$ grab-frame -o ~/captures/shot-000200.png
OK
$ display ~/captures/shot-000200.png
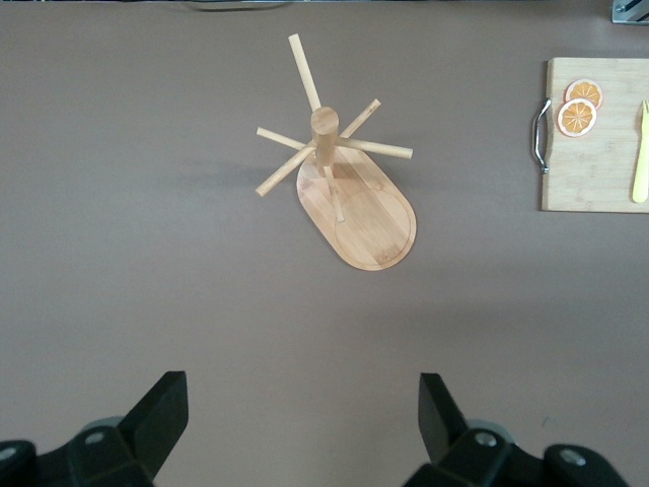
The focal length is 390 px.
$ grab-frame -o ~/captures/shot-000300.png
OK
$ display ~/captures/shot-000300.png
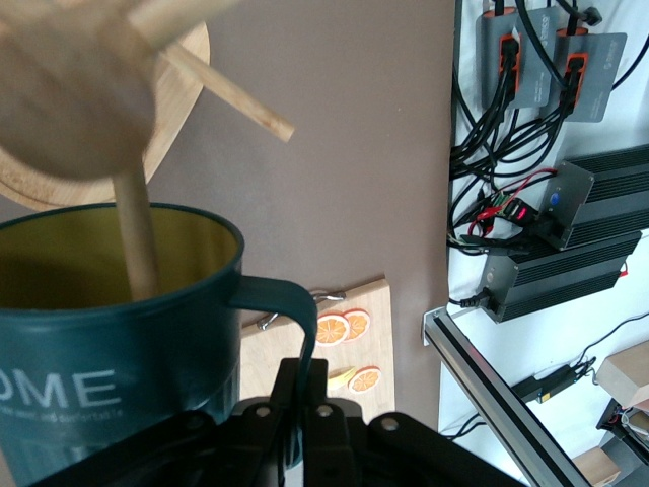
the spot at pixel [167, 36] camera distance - 103 millimeters
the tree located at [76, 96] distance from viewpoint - 93 millimeters
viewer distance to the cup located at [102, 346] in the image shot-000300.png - 91 millimeters
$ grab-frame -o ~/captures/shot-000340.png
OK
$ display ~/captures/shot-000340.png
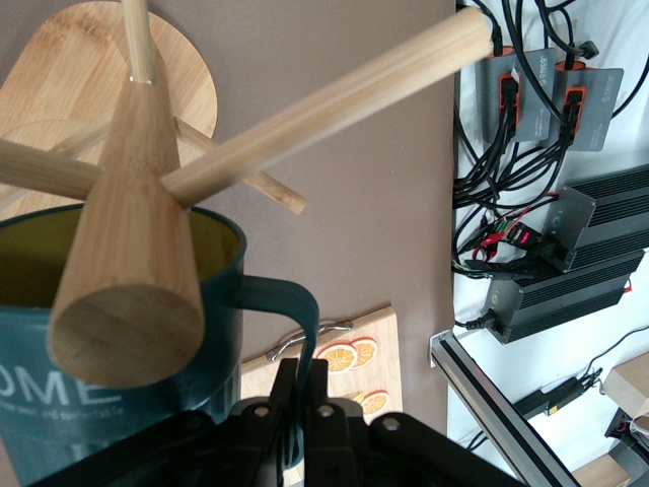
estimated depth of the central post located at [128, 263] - 69 millimeters
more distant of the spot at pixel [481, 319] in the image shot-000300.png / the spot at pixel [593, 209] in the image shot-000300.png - the spot at pixel [481, 319] in the image shot-000300.png
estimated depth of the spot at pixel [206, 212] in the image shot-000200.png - 626 millimeters
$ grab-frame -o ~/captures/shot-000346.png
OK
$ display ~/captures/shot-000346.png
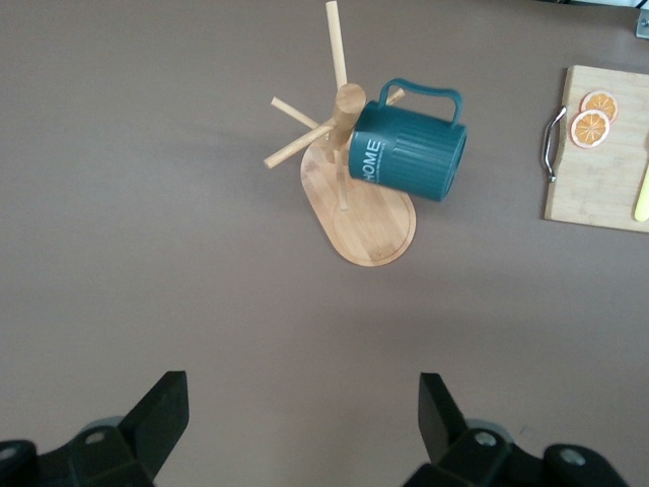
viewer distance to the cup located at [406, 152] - 322 millimeters
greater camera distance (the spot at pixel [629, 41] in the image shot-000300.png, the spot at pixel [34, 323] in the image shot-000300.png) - the spot at pixel [629, 41] in the image shot-000300.png
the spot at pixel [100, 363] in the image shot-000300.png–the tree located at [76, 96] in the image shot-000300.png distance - 64 millimeters
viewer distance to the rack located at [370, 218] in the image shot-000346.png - 603 millimeters
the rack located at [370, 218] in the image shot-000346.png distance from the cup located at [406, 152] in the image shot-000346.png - 283 millimeters
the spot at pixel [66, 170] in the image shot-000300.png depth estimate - 100 millimeters
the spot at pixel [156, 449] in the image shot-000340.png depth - 98 millimeters
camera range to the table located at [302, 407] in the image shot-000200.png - 643 millimeters
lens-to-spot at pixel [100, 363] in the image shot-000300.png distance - 93 millimeters
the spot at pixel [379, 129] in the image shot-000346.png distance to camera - 325 millimeters
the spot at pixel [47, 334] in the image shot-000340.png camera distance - 89 millimeters
